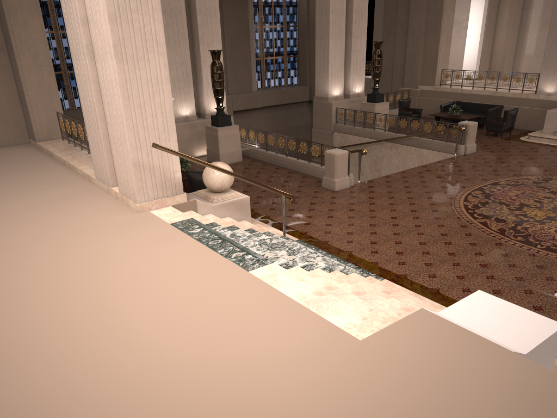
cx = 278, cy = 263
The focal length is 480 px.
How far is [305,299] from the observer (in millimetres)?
4340

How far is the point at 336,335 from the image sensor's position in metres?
3.82

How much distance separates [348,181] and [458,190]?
2330 mm

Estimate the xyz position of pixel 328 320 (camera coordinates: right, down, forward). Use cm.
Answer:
(42, 47, 401)

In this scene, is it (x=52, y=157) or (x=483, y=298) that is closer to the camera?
(x=483, y=298)

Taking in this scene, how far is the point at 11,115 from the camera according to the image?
10.8 meters

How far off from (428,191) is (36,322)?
8.30m

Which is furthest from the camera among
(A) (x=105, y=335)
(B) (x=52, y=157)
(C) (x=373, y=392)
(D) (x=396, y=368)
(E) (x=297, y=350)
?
(B) (x=52, y=157)

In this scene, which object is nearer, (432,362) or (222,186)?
(432,362)

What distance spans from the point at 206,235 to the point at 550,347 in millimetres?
3764

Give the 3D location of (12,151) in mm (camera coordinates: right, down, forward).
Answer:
(-5850, -2481, 10528)

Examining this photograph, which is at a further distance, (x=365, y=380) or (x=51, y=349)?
(x=51, y=349)

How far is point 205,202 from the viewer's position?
23.8 feet

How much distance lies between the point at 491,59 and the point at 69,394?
75.8 ft

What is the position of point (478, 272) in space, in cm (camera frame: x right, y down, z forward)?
(284, 13, 679)

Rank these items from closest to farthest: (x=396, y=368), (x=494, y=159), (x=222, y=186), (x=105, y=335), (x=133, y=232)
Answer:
(x=396, y=368) → (x=105, y=335) → (x=133, y=232) → (x=222, y=186) → (x=494, y=159)

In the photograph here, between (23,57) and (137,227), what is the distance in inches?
258

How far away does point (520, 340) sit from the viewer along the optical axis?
3935 mm

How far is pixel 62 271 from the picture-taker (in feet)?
16.4

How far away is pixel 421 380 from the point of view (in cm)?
330

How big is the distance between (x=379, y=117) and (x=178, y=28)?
6453 millimetres

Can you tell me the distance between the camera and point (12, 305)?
4.41 metres

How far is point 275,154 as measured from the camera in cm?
1257
